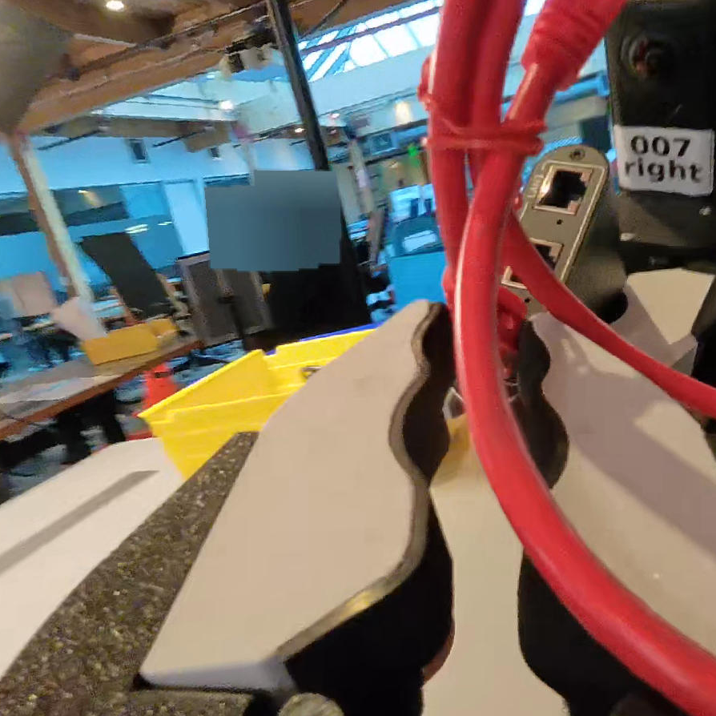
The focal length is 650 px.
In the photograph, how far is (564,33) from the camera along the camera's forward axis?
96 millimetres

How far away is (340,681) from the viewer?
0.068 metres

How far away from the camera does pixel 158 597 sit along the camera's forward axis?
0.246ft

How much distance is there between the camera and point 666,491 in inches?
3.03

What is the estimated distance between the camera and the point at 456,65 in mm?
89

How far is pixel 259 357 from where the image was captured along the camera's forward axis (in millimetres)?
848

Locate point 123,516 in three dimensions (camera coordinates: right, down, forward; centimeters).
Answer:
(-22.8, 16.5, 72.1)

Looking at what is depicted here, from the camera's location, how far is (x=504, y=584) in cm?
39.8

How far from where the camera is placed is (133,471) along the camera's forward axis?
87.2cm

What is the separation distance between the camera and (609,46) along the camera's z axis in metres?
0.221
